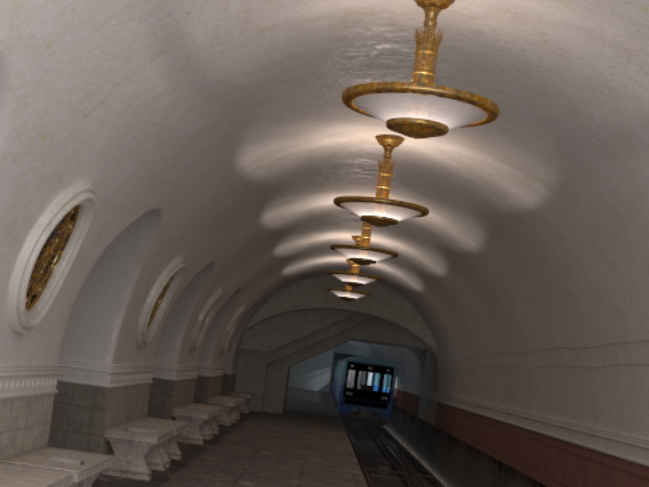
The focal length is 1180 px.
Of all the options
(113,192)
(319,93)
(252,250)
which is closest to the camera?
(113,192)

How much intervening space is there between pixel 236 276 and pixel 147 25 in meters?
14.5

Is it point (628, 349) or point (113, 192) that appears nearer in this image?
point (113, 192)

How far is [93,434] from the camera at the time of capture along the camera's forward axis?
42.3 ft

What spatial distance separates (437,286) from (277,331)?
8.96 m

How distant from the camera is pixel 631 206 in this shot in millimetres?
10249

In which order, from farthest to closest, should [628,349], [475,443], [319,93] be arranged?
[475,443], [628,349], [319,93]

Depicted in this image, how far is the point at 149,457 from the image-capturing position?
1421cm

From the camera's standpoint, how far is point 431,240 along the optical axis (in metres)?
19.6

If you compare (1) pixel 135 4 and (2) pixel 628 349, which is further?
(2) pixel 628 349

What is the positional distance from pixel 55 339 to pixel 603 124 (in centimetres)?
482

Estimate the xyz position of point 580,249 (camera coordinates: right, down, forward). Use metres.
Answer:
(2.68, 0.07, 12.62)

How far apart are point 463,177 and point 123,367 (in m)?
4.51

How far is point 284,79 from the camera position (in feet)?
31.7

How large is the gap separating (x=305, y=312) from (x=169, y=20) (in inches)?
1007

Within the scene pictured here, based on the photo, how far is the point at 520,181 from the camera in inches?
488

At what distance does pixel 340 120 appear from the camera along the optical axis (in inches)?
462

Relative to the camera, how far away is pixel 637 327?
11842mm

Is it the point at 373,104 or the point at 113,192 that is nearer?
the point at 373,104

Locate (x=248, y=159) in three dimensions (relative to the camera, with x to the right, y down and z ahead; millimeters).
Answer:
(-797, -882, 12381)

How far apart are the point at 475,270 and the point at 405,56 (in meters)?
10.2

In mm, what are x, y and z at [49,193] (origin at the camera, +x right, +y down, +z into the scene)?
(-1901, -347, 8109)

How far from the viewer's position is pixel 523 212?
44.3 feet
